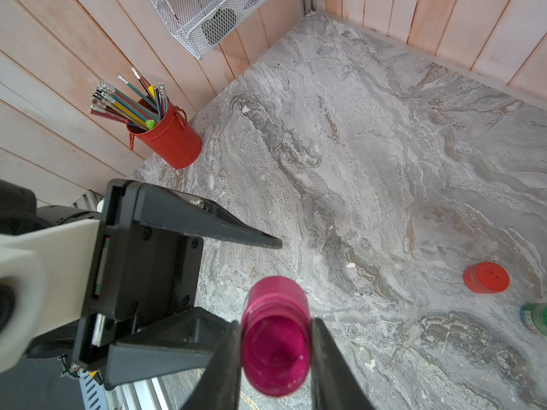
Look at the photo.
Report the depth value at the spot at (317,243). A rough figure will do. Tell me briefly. About 38 cm.
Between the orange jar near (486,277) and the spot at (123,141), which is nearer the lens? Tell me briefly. The orange jar near (486,277) is nearer.
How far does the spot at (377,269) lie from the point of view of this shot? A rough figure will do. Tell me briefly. That's 34 cm.
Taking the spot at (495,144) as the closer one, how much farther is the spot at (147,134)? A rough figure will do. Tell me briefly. It's 8 cm deeper.
